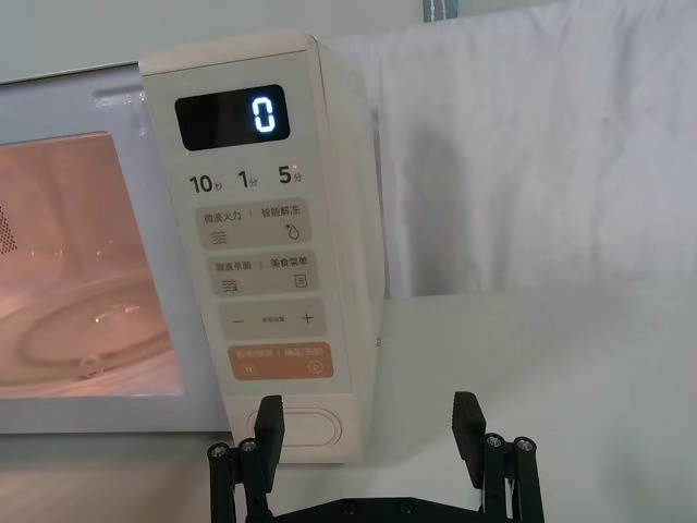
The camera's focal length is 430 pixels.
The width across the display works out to 2 cm.
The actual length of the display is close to 5 cm.
